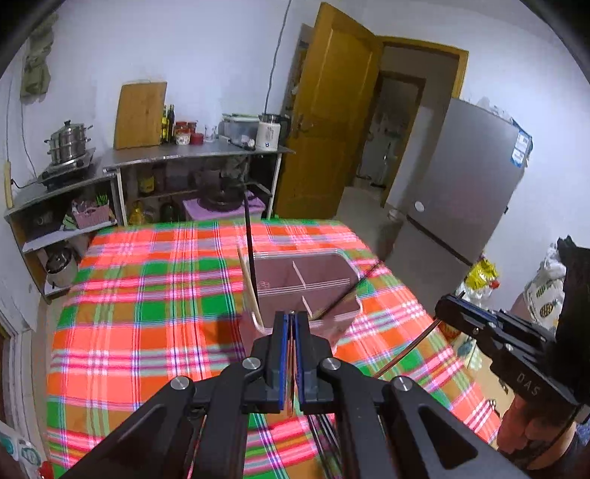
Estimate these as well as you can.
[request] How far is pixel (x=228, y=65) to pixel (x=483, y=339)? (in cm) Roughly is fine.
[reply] Looks like 184 cm.
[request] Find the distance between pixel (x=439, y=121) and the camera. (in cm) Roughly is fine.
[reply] Approximately 218 cm.
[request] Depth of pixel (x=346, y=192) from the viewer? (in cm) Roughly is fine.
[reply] Around 324 cm.
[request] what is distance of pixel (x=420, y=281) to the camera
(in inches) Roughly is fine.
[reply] I'd estimate 48 in.
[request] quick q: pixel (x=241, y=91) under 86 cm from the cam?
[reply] No.
